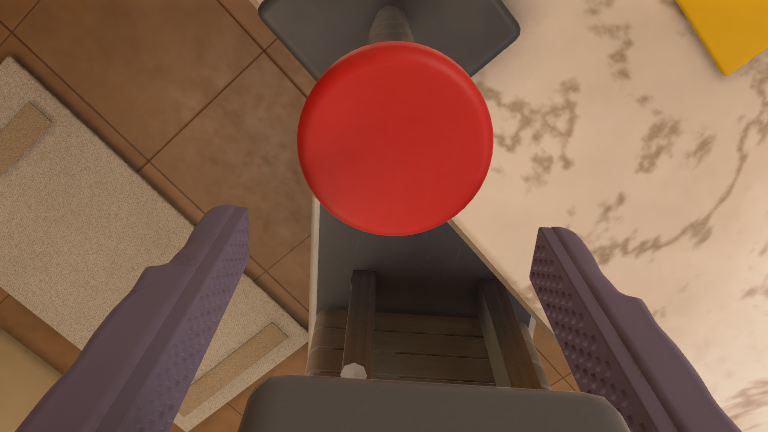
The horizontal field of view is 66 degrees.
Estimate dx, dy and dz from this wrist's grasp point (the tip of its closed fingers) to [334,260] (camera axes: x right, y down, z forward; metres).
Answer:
(-0.118, 0.096, 1.204)

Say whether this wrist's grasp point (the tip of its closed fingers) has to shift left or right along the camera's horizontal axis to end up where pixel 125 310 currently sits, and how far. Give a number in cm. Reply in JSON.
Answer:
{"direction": "left", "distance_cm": 5.1}

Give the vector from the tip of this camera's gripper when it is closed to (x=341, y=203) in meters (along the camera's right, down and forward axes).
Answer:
(-0.014, -0.011, -0.010)

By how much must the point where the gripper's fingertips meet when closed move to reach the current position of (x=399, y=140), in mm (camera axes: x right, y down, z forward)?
(2, -27, -17)

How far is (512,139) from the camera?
1.827 ft

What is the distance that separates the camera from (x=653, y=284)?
0.618m

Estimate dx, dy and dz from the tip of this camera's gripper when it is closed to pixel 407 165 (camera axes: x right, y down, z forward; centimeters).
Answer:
(0.4, -2.1, -1.4)

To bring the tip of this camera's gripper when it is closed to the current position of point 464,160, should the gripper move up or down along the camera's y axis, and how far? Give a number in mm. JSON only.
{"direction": "up", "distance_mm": 22}

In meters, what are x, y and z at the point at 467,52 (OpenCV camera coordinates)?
(0.069, -0.135, 0.487)

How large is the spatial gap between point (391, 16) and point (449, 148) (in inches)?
9.68

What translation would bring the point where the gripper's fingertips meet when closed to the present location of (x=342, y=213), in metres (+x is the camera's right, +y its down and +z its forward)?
(-0.014, -0.008, -0.009)

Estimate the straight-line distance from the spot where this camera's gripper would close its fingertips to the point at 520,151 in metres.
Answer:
0.419

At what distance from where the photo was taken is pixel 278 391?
0.047 m

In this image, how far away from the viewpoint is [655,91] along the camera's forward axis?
0.538 m

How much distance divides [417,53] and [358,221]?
0.047m

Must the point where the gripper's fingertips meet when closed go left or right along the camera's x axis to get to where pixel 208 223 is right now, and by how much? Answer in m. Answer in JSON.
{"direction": "left", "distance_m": 0.047}

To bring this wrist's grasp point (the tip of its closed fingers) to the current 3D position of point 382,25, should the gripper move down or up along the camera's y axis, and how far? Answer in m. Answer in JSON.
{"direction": "up", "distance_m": 0.113}

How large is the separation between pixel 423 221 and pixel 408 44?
0.047 m

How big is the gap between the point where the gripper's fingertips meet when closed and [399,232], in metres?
0.007

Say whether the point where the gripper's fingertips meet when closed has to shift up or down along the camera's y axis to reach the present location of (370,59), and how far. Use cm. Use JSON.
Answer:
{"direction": "up", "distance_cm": 4.6}
